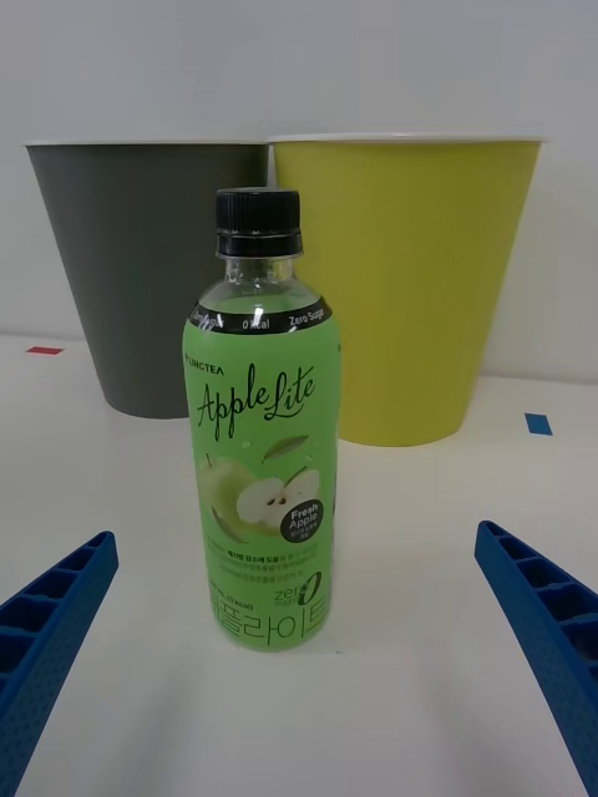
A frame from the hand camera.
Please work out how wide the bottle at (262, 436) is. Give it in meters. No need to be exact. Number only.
0.06

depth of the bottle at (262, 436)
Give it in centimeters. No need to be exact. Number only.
18

